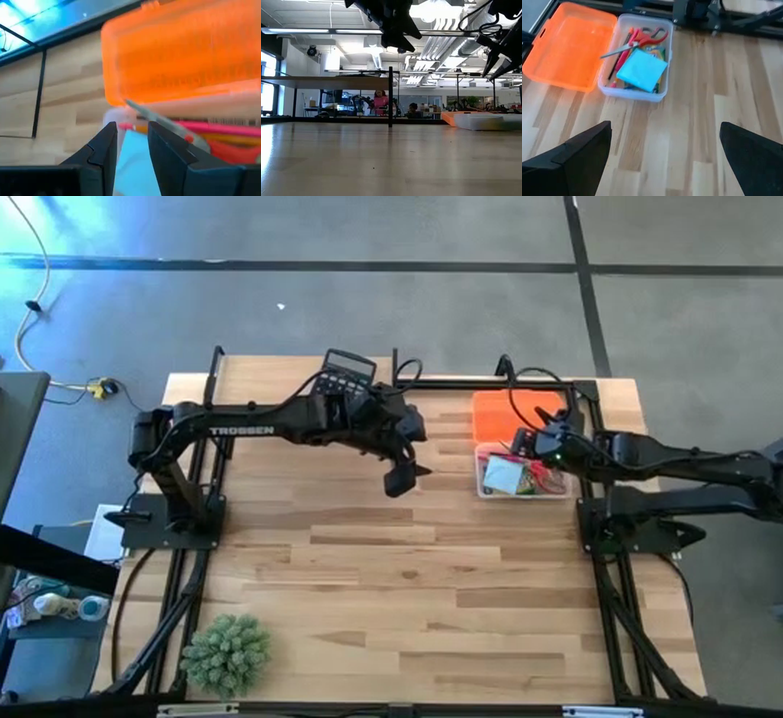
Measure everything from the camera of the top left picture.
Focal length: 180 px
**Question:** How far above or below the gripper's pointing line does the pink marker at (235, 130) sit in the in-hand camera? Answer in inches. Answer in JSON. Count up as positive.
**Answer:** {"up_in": -1.9}

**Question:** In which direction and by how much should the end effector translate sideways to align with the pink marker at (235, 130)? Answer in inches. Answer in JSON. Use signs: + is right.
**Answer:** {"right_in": 4.8}

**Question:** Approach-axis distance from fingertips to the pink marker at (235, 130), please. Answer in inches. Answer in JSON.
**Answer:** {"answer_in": 3.1}

